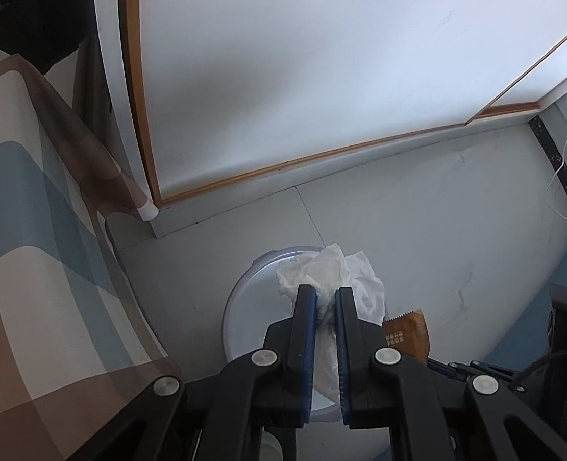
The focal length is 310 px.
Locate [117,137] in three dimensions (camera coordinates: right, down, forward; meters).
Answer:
(-0.174, -0.093, 0.283)

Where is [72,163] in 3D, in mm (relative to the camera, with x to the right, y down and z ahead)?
(-214, -63, 259)

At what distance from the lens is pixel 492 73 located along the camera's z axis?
0.464 metres

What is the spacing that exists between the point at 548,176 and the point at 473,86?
3.006 feet

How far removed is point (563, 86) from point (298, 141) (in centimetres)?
128.4

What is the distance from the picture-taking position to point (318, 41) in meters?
0.262

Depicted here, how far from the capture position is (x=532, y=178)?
0.946 metres

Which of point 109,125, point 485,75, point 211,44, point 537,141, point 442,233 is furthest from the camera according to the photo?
point 537,141

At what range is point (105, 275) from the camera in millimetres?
248

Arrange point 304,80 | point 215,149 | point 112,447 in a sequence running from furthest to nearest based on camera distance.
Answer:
point 215,149
point 304,80
point 112,447

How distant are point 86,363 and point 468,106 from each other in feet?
2.663

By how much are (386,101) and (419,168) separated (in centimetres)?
38.4

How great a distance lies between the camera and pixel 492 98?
62.0cm

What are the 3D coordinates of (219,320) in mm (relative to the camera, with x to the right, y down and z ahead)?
(-116, 160, 542)

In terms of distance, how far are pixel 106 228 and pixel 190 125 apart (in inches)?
7.35

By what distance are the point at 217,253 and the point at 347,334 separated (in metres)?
0.510

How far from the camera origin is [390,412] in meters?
0.063

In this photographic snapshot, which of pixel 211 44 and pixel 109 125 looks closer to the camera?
pixel 211 44

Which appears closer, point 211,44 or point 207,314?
point 211,44

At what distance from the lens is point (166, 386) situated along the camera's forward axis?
0.220 ft

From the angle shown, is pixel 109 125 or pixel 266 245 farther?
pixel 266 245

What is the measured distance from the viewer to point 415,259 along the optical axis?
676 millimetres

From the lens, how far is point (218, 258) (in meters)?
0.575
